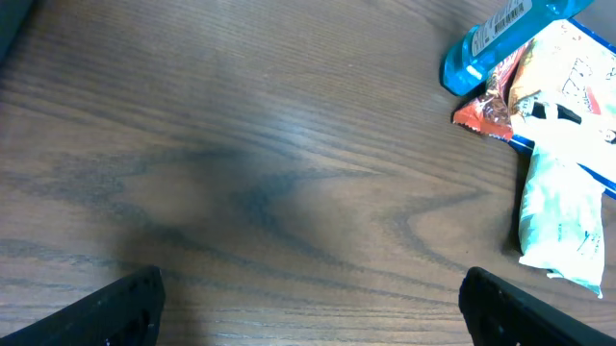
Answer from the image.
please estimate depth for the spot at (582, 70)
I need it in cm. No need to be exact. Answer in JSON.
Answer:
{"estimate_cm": 34}
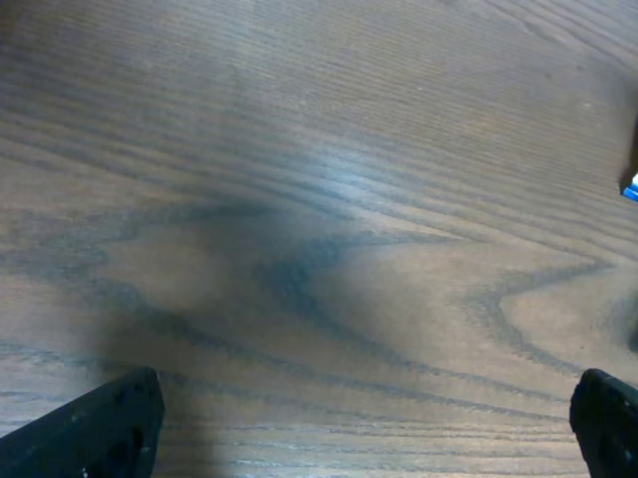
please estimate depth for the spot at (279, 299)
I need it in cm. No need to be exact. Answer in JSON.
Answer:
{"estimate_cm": 20}
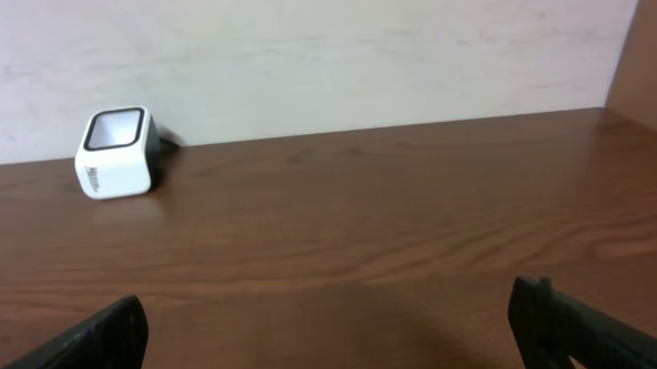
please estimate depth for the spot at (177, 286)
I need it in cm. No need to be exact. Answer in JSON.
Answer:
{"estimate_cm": 32}
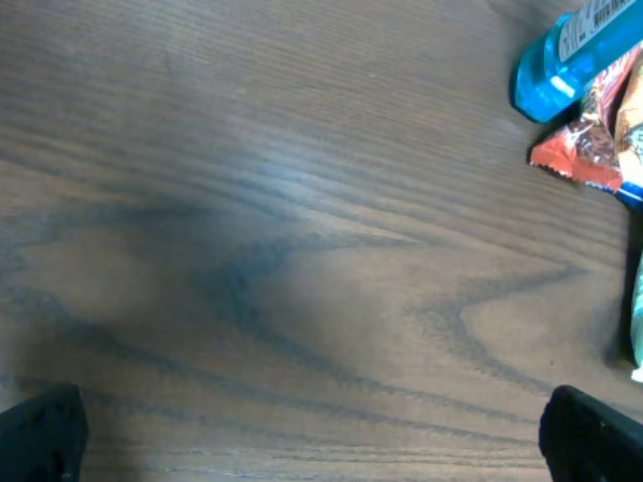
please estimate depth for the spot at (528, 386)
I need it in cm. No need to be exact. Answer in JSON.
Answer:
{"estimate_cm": 24}
